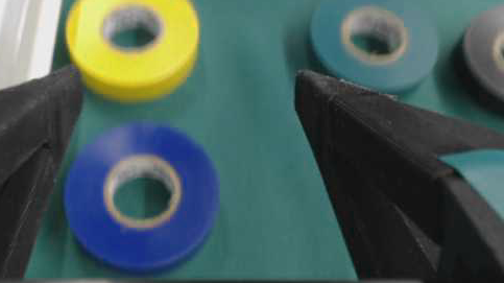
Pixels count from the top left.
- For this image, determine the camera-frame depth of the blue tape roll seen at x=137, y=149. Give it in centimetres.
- 33.4 cm from the camera.
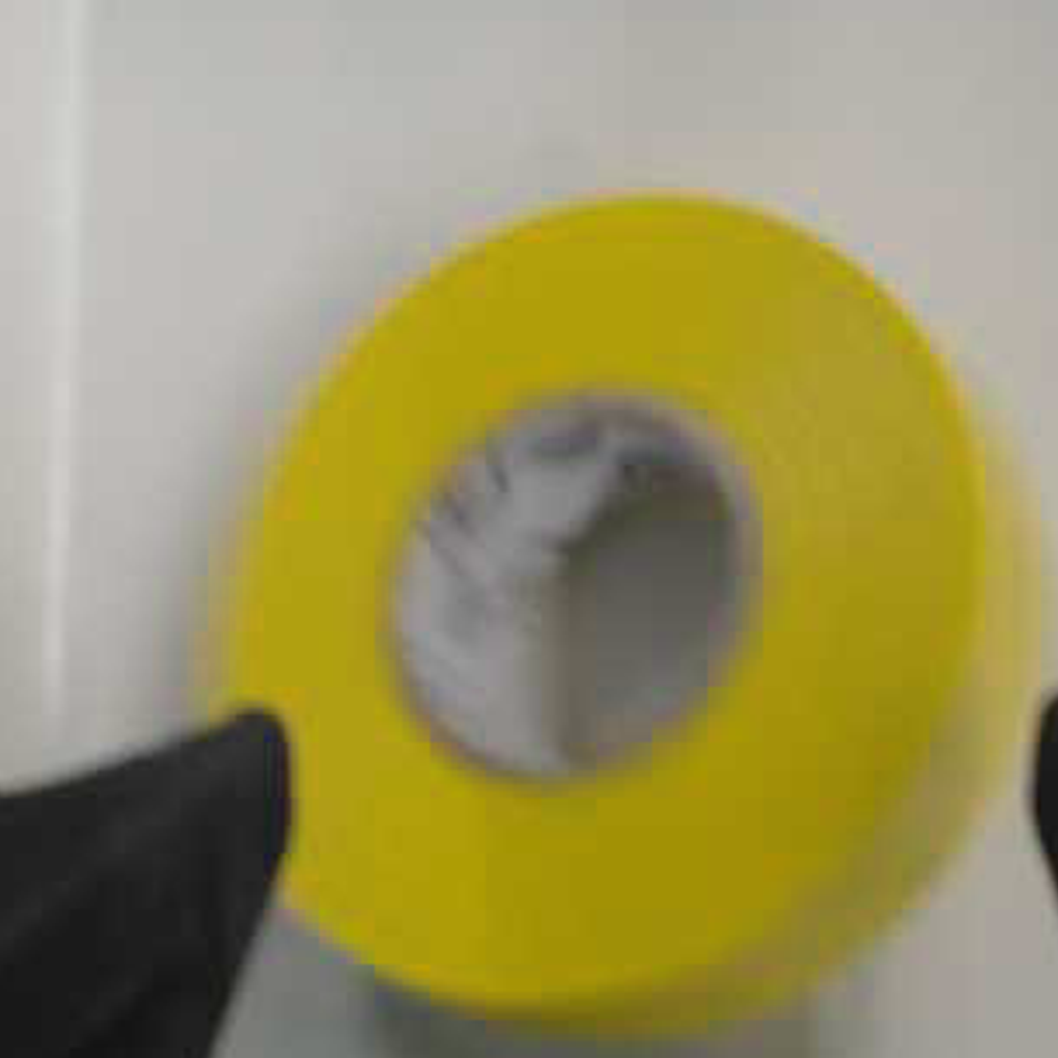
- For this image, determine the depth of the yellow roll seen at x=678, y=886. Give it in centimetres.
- 16.9 cm from the camera.
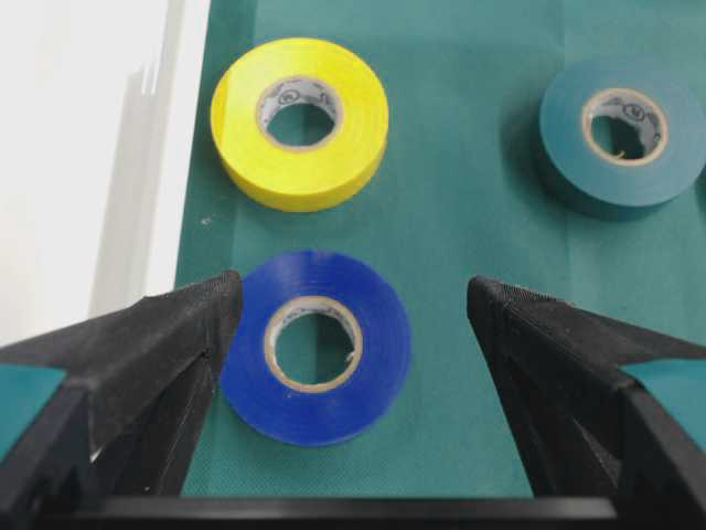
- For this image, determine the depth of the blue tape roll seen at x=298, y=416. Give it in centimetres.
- 25.5 cm from the camera.
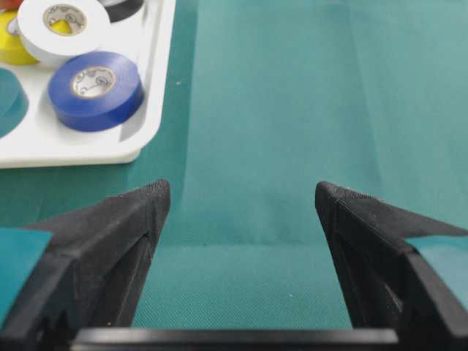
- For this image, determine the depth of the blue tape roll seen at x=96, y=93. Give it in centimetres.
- 40.1 cm from the camera.
